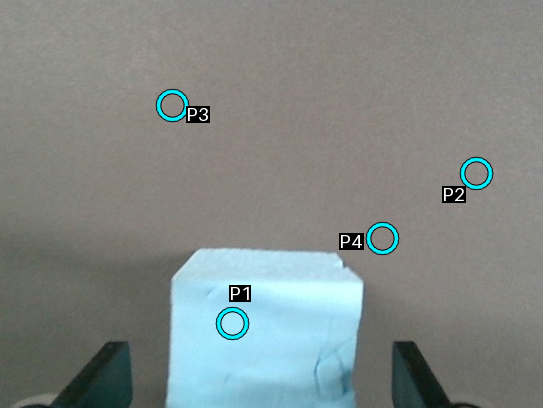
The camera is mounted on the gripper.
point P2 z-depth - 7.6 inches.
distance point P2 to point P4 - 2.0 inches.
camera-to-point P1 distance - 5.3 inches.
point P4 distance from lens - 7.6 inches.
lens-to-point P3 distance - 7.4 inches.
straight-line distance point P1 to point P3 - 3.9 inches.
